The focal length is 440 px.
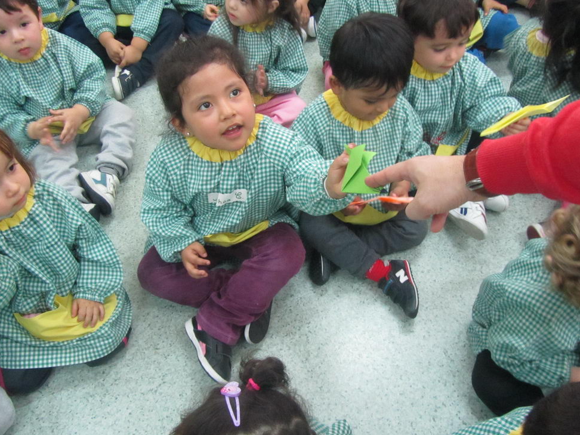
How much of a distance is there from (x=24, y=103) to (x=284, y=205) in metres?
0.96

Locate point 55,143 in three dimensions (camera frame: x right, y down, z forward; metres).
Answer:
(-0.79, -0.25, 1.49)

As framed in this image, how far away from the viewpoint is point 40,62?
1431mm

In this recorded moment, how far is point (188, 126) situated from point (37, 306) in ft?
1.80

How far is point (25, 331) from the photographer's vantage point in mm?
1043

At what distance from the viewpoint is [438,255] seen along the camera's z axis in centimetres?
133

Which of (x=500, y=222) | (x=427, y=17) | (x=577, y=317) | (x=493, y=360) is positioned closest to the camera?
(x=577, y=317)

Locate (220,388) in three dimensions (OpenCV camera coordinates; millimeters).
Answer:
(-132, 324, 842)

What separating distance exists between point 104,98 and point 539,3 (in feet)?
4.86

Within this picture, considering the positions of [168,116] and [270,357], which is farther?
[168,116]

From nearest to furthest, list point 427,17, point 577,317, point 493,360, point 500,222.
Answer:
point 577,317 → point 493,360 → point 427,17 → point 500,222

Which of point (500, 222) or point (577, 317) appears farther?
point (500, 222)

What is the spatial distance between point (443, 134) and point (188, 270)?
2.98 feet

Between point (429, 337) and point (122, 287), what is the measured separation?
2.67 feet

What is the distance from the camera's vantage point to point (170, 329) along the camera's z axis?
1199mm

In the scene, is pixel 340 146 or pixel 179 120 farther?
pixel 340 146

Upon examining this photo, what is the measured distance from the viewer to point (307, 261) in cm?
132

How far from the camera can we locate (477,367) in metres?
1.03

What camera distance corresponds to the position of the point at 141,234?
1.40m

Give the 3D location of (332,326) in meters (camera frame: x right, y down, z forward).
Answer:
(0.11, 0.29, 1.19)

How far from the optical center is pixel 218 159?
105 centimetres

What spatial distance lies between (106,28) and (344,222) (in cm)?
136

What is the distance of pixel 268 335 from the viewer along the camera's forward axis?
117 cm
